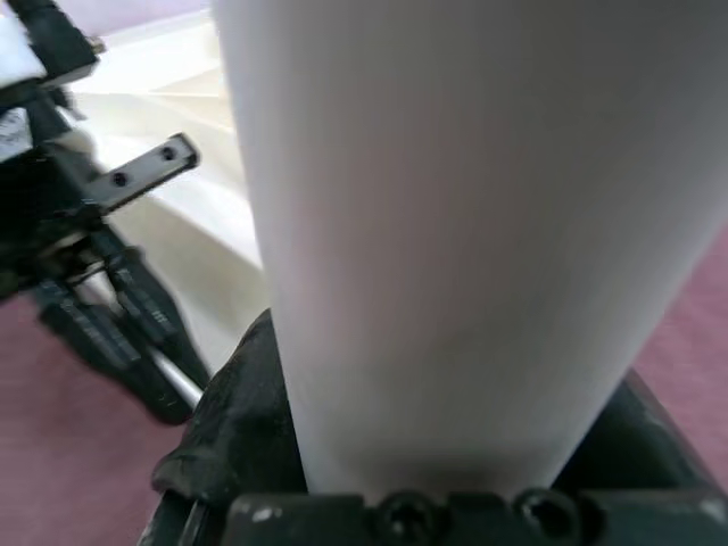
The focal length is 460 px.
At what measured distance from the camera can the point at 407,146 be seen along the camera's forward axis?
0.05 metres

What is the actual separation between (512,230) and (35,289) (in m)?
0.15

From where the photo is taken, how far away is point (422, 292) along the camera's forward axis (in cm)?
5.6

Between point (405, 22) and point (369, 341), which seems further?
point (369, 341)

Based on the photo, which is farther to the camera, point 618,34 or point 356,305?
point 356,305

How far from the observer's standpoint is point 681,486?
65 mm

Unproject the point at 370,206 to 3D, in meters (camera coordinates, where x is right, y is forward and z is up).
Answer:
(0.000, 0.052, 0.007)

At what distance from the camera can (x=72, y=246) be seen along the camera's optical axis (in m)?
0.15

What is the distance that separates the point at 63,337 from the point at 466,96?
0.492 ft

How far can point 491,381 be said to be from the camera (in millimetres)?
63

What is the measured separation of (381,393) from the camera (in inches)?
2.64

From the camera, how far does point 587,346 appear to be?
60 mm

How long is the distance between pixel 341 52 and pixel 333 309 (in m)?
0.03

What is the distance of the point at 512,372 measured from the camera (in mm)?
62

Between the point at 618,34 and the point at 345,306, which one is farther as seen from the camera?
the point at 345,306

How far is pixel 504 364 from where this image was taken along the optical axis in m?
0.06

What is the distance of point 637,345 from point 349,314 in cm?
4.2

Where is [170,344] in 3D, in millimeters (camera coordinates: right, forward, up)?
(-66, 155, -26)

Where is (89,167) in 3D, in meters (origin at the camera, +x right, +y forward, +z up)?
(-0.091, 0.151, 0.033)

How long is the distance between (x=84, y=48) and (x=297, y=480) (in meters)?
0.16
